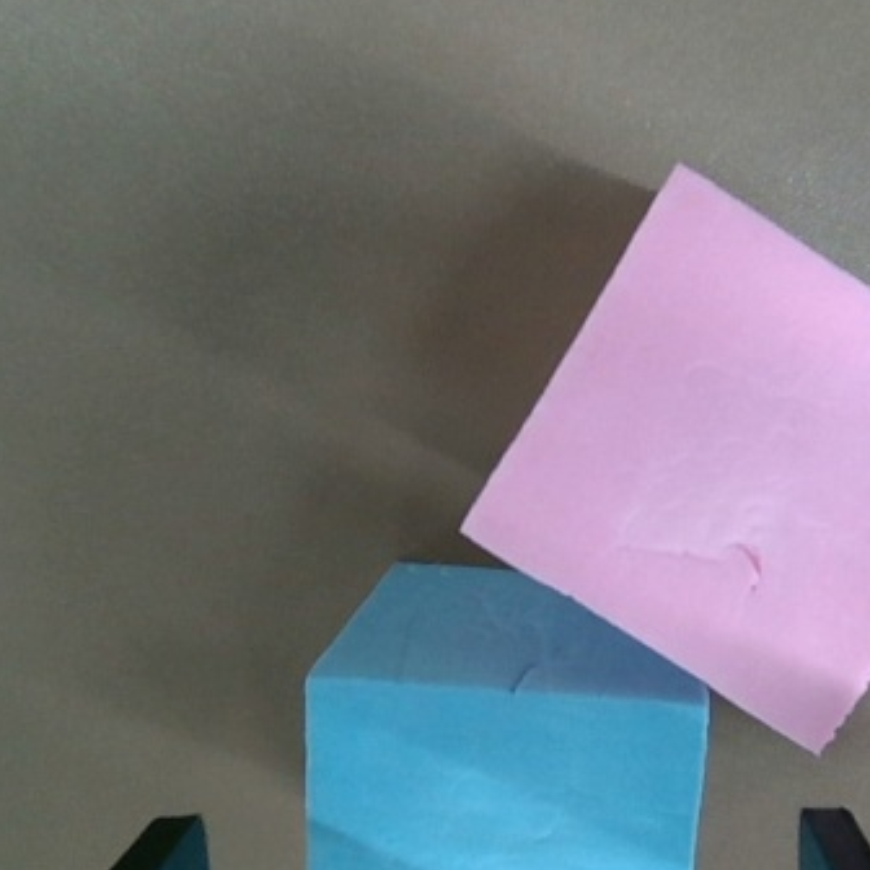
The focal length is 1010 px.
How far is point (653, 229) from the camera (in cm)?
13.3
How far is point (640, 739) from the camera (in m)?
0.15
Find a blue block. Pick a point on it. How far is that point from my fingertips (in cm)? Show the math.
Where the fingertips would meet: pixel (504, 829), depth ≈ 16.4 cm
Blue block: pixel (503, 752), depth ≈ 15.1 cm
Forward = object depth − fingertip depth = 15.1 − 16.4 = -1.3 cm
Right of the fingertips ≈ 0.1 cm
Down from the fingertips ≈ -1.6 cm
Distance = √(forward² + right² + down²) = √((-1.3)² + 0.1² + (-1.6)²) = 2.1 cm
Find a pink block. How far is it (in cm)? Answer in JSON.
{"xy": [757, 462], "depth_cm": 13.8}
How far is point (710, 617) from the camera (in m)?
0.14
